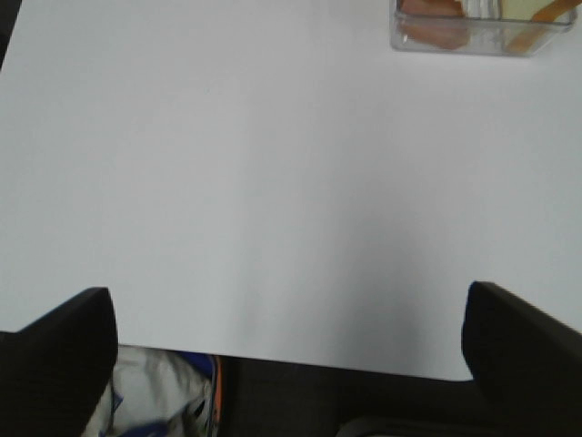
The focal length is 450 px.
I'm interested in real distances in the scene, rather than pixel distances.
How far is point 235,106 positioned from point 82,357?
0.940ft

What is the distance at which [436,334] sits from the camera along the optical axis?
12.39 inches

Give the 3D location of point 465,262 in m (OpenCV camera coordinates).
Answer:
(0.128, 0.047, 0.328)

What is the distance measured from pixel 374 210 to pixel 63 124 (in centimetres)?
25.6

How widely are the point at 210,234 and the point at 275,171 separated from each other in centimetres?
6.9

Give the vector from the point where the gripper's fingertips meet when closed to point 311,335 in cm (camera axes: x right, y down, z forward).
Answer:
(1.6, 6.4, 19.4)

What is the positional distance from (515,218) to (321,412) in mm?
244

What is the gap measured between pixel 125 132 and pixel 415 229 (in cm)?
23.9

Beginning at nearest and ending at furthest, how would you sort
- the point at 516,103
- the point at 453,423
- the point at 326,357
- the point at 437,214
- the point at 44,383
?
the point at 44,383, the point at 326,357, the point at 437,214, the point at 516,103, the point at 453,423

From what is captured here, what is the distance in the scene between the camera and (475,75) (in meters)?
0.374

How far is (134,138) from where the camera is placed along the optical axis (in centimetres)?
35.9

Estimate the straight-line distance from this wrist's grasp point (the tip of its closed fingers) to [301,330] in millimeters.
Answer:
205

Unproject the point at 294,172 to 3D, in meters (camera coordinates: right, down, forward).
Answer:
(0.004, -0.020, 0.350)

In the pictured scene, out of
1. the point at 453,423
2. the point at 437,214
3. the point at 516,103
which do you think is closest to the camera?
the point at 437,214

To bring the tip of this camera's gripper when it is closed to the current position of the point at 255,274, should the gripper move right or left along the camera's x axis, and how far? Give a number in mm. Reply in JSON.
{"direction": "left", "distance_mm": 24}

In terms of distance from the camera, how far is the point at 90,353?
106mm

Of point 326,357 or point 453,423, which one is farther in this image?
point 453,423

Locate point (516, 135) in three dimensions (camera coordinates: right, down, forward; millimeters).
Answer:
(179, -50, 357)

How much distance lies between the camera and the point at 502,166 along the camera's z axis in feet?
1.148

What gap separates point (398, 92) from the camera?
370mm

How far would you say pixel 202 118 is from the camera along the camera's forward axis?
0.364 metres

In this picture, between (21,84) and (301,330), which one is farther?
(21,84)

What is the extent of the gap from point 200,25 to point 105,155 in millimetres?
138

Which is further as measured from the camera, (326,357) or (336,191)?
(336,191)

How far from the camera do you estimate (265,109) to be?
36.6cm

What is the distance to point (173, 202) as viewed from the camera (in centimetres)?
34.4

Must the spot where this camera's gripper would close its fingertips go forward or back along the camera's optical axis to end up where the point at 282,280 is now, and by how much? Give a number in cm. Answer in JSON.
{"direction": "forward", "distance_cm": 20.6}
